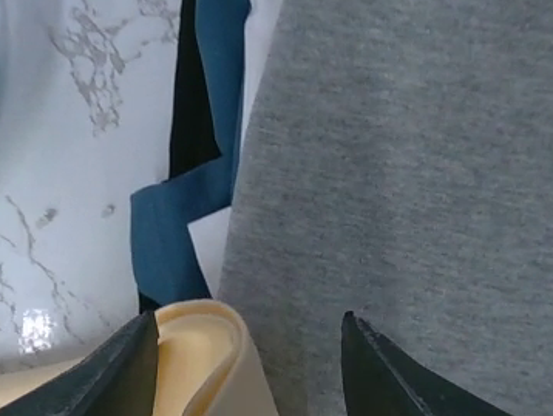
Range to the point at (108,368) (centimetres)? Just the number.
10.8
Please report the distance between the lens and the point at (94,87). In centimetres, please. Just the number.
25.4
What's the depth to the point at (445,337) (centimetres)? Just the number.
15.9
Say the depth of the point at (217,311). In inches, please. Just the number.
6.0
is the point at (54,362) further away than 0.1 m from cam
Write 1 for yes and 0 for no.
1
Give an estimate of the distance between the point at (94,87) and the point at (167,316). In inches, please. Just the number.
5.2
